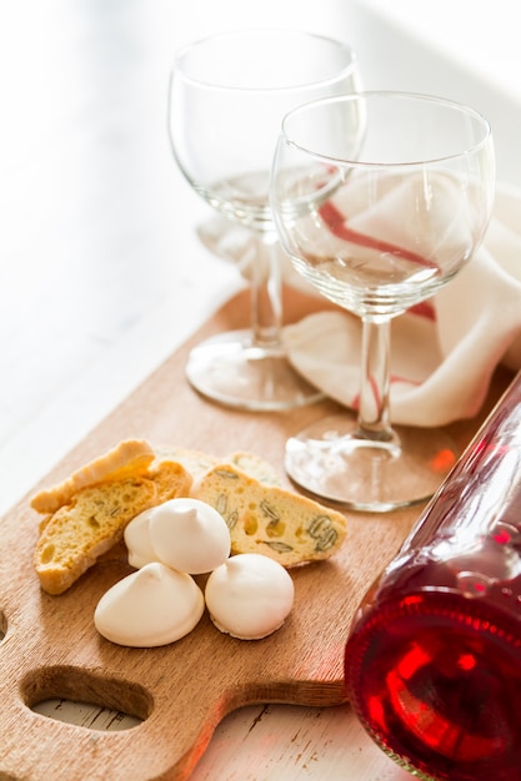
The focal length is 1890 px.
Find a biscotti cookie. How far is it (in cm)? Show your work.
Position in the image: (100, 522)
Edge pixels: (35, 569), (180, 464)
Span in the image = √((180 − 35)² + (569 − 464)²) = 179 px
Real span ≈ 6.4 cm
Distance = focal length × real span ÷ span in the image = 1890 × 6.4 ÷ 179 = 67.6 cm
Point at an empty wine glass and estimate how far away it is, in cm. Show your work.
Position in the image: (380, 265)
Edge pixels: (365, 508), (387, 92)
Span in the image = √((387 − 365)² + (508 − 92)²) = 417 px
Real span ≈ 15.4 cm
Distance = focal length × real span ÷ span in the image = 1890 × 15.4 ÷ 417 = 69.8 cm
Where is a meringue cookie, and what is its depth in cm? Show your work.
Position in the image: (150, 608)
Edge pixels: (94, 623), (201, 593)
Span in the image = √((201 − 94)² + (623 − 593)²) = 111 px
Real span ≈ 3.8 cm
Distance = focal length × real span ÷ span in the image = 1890 × 3.8 ÷ 111 = 64.7 cm
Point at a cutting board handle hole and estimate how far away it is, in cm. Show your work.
Position in the image: (85, 694)
Edge pixels: (20, 683), (153, 705)
Span in the image = √((153 − 20)² + (705 − 683)²) = 135 px
Real span ≈ 4.5 cm
Distance = focal length × real span ÷ span in the image = 1890 × 4.5 ÷ 135 = 63.0 cm
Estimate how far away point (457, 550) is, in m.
0.564
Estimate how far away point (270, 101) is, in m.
0.755
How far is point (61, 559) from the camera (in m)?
0.672
